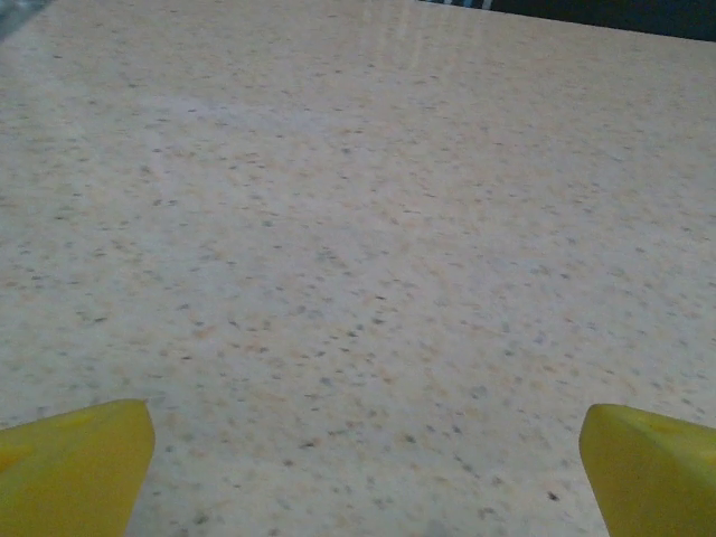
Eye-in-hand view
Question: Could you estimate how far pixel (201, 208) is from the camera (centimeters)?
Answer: 20.1 cm

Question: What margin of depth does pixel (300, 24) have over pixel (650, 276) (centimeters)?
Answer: 13.2 cm

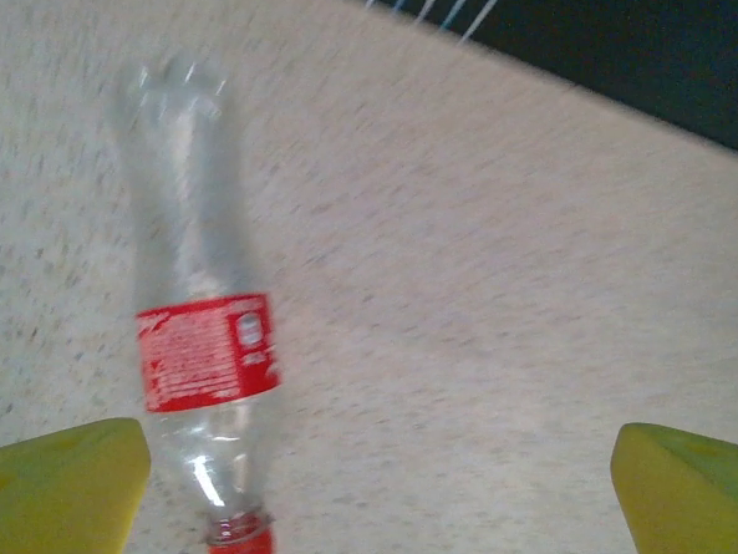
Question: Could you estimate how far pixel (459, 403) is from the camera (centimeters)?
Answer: 30.1 cm

